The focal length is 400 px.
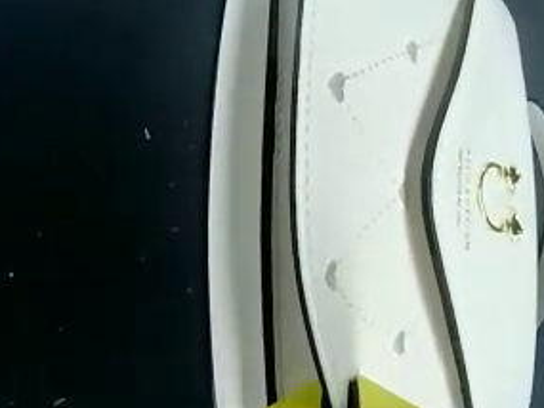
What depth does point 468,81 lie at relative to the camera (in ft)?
0.417

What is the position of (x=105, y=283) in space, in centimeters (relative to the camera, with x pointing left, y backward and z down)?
(5.2, -11.5, 2.3)

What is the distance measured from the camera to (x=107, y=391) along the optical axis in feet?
0.358

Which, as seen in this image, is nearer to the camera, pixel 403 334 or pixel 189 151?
pixel 403 334

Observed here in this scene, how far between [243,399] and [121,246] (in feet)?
0.210

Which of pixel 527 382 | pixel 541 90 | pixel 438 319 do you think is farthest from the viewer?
pixel 541 90

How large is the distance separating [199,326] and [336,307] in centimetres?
5.1

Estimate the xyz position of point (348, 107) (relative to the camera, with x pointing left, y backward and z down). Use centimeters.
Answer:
(-2.0, -10.4, -2.6)

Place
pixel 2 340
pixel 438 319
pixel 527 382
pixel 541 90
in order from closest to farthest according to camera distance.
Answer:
pixel 2 340 < pixel 438 319 < pixel 527 382 < pixel 541 90

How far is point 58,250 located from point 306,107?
0.271 ft

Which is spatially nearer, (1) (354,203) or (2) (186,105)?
(1) (354,203)

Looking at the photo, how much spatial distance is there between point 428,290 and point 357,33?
82 millimetres

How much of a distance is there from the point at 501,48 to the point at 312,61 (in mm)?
102

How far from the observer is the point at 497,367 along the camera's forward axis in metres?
0.127

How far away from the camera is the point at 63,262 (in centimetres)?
11.0

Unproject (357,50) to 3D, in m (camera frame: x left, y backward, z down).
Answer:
(-0.023, -0.106, -0.044)

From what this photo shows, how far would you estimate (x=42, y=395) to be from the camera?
9.9cm

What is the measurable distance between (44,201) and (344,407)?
0.339ft

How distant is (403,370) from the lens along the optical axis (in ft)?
0.364

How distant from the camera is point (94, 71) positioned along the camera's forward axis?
0.392 ft

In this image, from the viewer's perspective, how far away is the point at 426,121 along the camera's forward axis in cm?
12.1

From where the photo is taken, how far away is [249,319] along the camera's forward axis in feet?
0.424

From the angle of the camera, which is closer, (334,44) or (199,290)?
(334,44)
